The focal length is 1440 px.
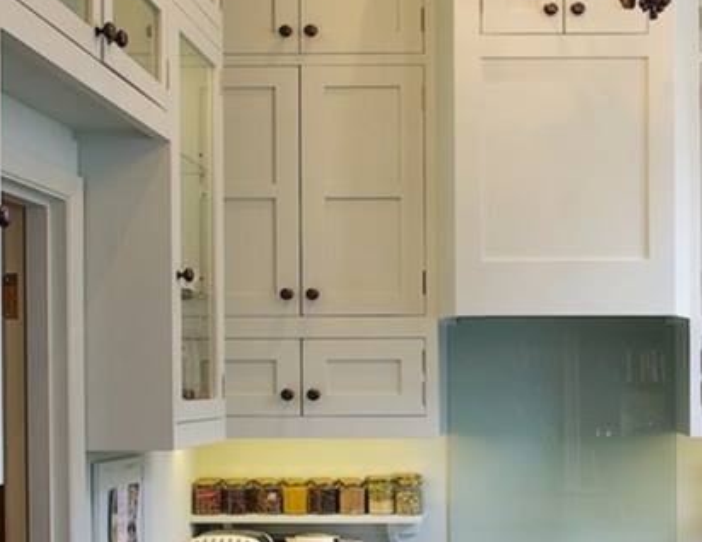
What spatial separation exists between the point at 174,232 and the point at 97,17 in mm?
789

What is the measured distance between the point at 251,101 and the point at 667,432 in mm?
1517

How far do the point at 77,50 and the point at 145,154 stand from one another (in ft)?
2.61

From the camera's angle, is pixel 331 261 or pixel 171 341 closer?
pixel 171 341

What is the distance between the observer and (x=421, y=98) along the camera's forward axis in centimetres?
392

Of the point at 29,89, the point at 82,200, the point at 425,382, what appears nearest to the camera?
the point at 29,89

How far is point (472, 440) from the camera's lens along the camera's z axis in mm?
4181

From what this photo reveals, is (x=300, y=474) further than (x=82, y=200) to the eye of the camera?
Yes

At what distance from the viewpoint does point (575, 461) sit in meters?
4.15

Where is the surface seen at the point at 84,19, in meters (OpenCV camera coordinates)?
(-0.46, -0.43, 2.53)

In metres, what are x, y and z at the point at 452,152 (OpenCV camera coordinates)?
(0.27, -0.31, 3.77)

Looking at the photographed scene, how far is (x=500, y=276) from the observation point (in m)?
3.73

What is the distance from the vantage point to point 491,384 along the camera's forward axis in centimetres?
419

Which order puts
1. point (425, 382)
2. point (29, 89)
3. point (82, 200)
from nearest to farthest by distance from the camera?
point (29, 89) → point (82, 200) → point (425, 382)

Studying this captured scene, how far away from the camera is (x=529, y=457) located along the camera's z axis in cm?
417

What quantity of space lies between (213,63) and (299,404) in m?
0.94

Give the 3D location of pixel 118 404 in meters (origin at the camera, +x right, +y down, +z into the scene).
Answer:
(-0.52, 0.30, 3.28)

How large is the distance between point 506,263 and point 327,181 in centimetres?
56

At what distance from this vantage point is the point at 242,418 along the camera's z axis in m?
3.90

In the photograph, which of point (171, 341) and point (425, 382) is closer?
point (171, 341)

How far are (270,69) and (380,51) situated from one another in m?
0.30

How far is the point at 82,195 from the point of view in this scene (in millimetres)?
3262

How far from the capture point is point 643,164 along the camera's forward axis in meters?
3.71
